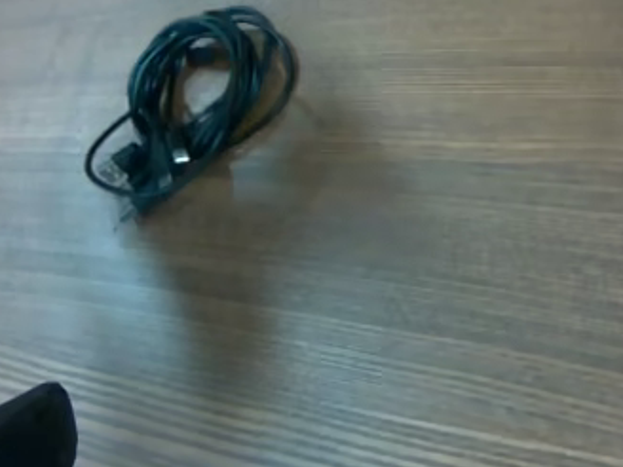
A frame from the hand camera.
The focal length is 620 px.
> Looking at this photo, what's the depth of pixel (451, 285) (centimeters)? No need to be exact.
Approximately 27 centimeters.
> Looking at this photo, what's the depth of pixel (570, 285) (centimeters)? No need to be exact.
Approximately 24 centimeters.
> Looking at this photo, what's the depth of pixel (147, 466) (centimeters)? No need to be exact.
Approximately 30 centimeters.
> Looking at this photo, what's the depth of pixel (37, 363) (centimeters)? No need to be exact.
Approximately 35 centimeters.
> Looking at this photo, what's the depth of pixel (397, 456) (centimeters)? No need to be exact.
Approximately 25 centimeters.
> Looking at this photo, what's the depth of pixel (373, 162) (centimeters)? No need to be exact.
Approximately 30 centimeters.
